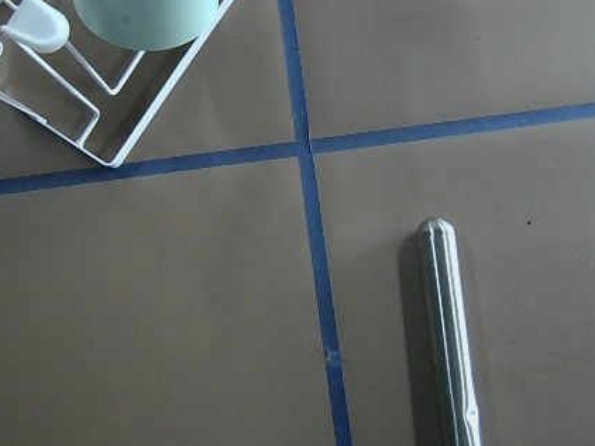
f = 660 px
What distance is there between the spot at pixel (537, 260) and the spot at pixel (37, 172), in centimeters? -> 32.4 cm
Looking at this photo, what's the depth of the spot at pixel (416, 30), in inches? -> 16.7 in
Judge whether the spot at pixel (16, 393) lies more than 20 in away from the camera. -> No
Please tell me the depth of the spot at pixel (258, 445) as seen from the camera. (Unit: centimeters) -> 41.1 cm
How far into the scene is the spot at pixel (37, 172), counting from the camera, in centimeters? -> 41.7 cm
